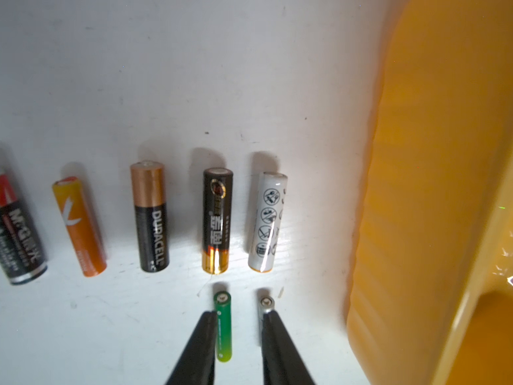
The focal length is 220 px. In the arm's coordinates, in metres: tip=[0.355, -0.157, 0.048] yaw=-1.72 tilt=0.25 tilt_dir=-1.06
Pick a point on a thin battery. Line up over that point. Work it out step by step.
Thin battery: at (216, 176)
Spot straight below the gripper: (229, 268)
Offset right in the picture ≈ -0.006 m
Offset up in the picture ≈ 0.054 m
Picture right, in the arm's axes = (cos(yaw), sin(yaw)) = (cos(-1.72), sin(-1.72)) = (-0.149, -0.989)
Picture up, in the arm's axes = (-sin(yaw), cos(yaw)) = (0.989, -0.149)
Move = offset right × picture right + offset up × picture up = -0.006 × (-0.149, -0.989) + 0.054 × (0.989, -0.149) = (0.054, -0.002) m
Goal = tip + move = (0.355, -0.157) + (0.054, -0.002) = (0.409, -0.159) m
Length of the move = √(0.054² + (-0.002)²) = 0.054 m
Lined up before the move (within 0.02 m)? 0.054 ≥ 0.02, so no
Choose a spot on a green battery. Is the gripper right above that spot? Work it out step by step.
Green battery: at (221, 297)
Spot straight below the gripper: (229, 268)
Offset right in the picture ≈ -0.006 m
Offset up in the picture ≈ -0.014 m
Picture right, in the arm's axes = (cos(yaw), sin(yaw)) = (cos(-1.72), sin(-1.72)) = (-0.149, -0.989)
Picture up, in the arm's axes = (-sin(yaw), cos(yaw)) = (0.989, -0.149)
Move = offset right × picture right + offset up × picture up = -0.006 × (-0.149, -0.989) + (-0.014) × (0.989, -0.149) = (-0.013, 0.008) m
Goal = tip + move = (0.355, -0.157) + (-0.013, 0.008) = (0.342, -0.149) m
Length of the move = √((-0.013)² + 0.008²) = 0.015 m
Lined up (within 0.02 m)? 0.015 < 0.02, so yes
